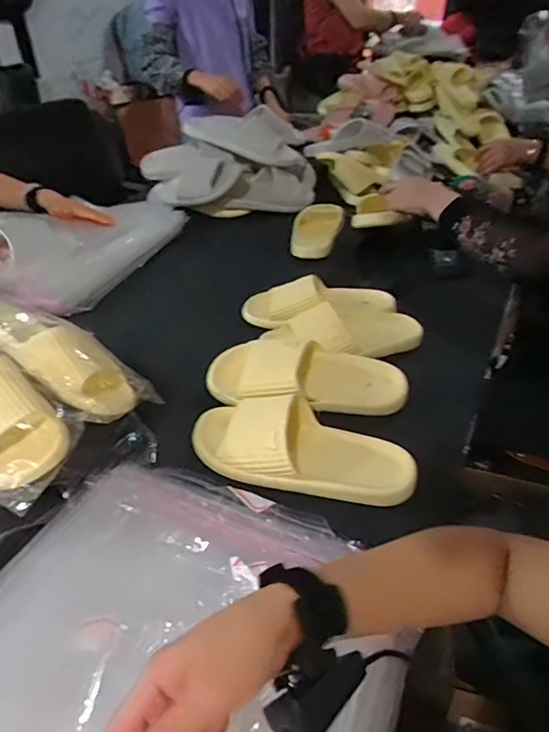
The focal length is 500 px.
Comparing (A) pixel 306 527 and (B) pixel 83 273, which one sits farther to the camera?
(B) pixel 83 273

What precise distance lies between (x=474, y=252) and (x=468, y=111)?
1.406m

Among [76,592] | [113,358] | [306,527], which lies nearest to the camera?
[76,592]

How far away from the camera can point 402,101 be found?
201.0cm

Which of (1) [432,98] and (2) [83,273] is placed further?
(1) [432,98]

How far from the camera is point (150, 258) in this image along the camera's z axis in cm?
99.1

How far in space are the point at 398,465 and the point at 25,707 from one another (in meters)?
0.403

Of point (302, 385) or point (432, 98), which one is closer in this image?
point (302, 385)

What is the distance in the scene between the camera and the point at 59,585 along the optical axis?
17.06 inches

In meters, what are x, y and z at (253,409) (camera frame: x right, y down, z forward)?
(-0.024, 0.051, 0.592)

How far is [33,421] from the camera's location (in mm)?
484

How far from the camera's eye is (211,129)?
1238 millimetres

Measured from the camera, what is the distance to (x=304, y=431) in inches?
23.55

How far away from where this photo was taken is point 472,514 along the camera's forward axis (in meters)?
1.174

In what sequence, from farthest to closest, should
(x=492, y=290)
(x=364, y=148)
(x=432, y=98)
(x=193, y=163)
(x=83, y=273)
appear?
(x=432, y=98)
(x=364, y=148)
(x=193, y=163)
(x=83, y=273)
(x=492, y=290)

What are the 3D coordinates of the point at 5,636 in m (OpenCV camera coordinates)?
(-0.212, 0.213, 0.398)

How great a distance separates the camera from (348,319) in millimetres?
785

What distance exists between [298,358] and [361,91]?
5.782ft

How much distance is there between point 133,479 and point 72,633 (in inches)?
5.96

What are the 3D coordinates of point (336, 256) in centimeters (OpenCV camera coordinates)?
(13.2, -23.3, 107.5)

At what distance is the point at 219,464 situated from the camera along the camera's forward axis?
0.584 m

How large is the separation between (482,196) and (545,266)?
0.364 m

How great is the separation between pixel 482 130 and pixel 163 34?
1209 millimetres
